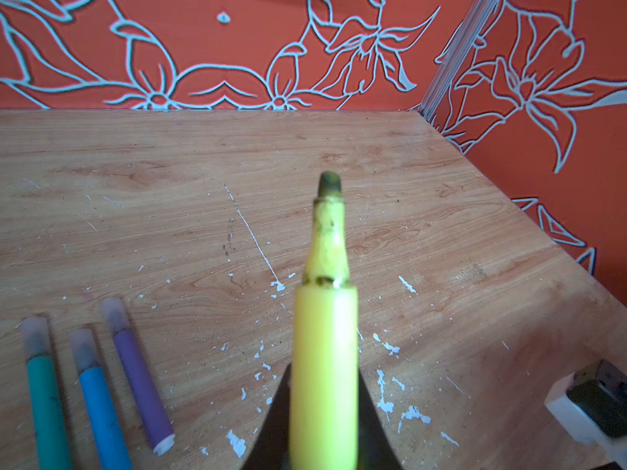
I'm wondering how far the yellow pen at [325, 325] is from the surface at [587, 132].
~71.6 cm

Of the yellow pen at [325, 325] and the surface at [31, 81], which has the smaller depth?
the yellow pen at [325, 325]

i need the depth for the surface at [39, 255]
~27.1 cm

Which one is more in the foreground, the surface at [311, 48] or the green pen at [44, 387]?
the green pen at [44, 387]

